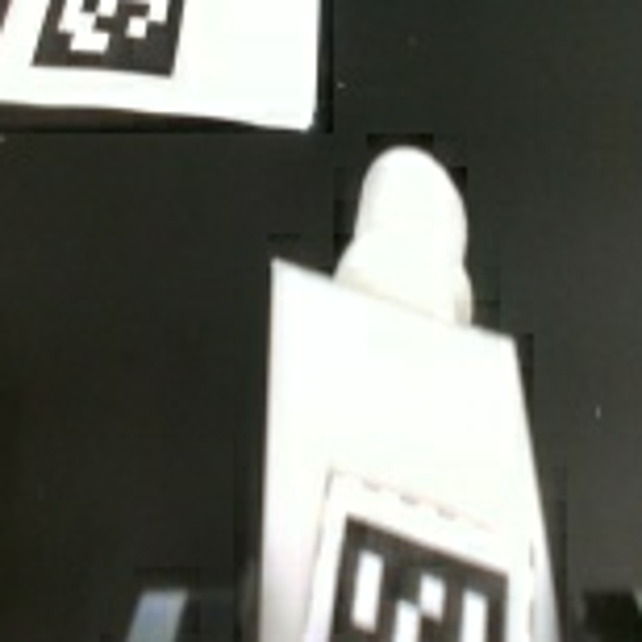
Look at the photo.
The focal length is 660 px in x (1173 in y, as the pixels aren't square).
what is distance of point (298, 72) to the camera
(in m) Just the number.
0.232
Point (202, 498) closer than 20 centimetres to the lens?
Yes
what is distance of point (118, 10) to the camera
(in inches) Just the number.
9.5
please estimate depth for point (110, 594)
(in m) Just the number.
0.162
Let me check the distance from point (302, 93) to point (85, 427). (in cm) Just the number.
9.5
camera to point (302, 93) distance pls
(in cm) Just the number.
22.8
